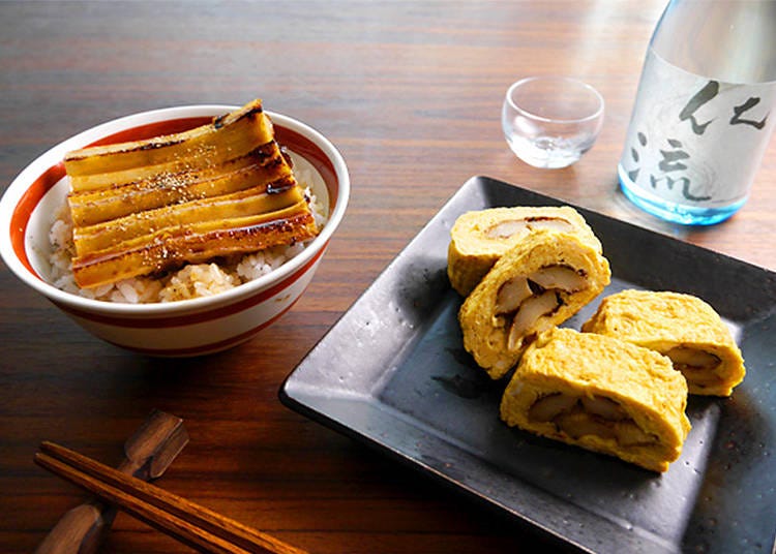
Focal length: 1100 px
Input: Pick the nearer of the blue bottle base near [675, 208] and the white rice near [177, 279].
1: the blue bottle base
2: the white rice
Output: 2: the white rice
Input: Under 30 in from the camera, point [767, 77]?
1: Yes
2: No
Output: 1: Yes
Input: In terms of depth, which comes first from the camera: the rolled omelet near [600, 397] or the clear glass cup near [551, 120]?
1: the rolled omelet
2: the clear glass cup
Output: 1: the rolled omelet
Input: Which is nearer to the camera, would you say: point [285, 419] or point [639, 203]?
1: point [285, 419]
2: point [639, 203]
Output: 1: point [285, 419]
